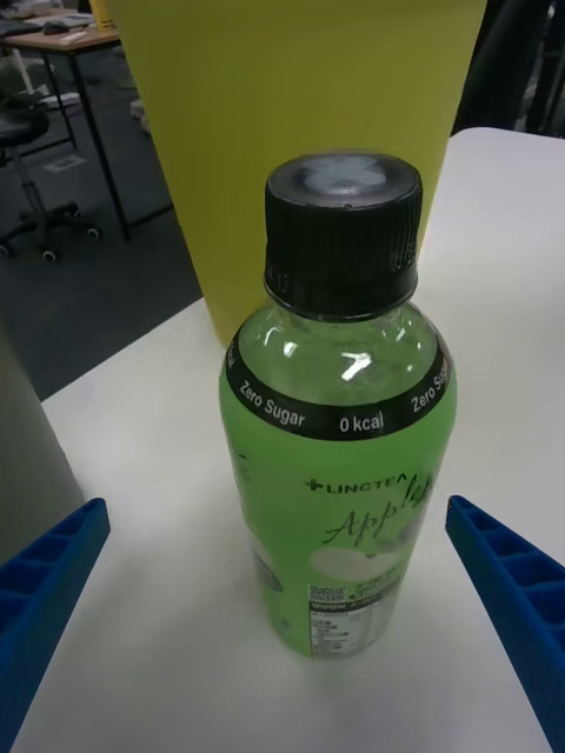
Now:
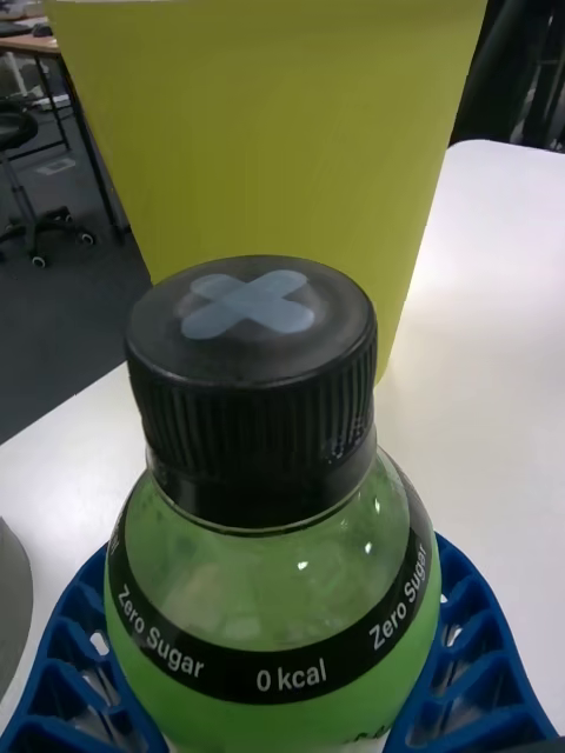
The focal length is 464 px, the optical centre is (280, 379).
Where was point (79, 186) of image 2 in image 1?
[87, 182]
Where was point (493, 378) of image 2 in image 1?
[497, 336]
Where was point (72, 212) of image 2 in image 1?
[80, 207]
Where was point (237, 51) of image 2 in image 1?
[285, 27]
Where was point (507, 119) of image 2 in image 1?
[510, 111]
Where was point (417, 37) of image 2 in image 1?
[433, 15]
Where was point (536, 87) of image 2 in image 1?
[537, 83]
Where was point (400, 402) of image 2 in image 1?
hidden
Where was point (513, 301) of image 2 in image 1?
[515, 271]
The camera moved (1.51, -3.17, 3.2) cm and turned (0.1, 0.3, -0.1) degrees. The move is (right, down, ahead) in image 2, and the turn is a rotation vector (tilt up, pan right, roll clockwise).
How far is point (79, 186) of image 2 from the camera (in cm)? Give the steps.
Same point in image 1: (87, 182)
Lens distortion: small
Corrected for the turn = (87, 182) rotated by (-0.1, -0.3, 0.1) degrees = (85, 182)
Shift in x = 85 - 79 = 6 px, too small to triangulate
Depth by eye ≈ 246.9 cm
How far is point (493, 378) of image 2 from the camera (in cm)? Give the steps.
Same point in image 1: (497, 336)
Lens distortion: small
Corrected for the turn = (497, 336) rotated by (-0.1, -0.3, 0.1) degrees = (494, 337)
Shift in y = 337 - 378 = -41 px
Pixels from centre = 337 - 379 = -42 px
Depth = (focal length × move down - pixels from centre × move ahead) / shift = (464 × (-3.17) - (-42) × 3.2) / (-41) = (-1470.88 - (-134.4)) / (-41) = -1336.48 / (-41) = 32.6 cm
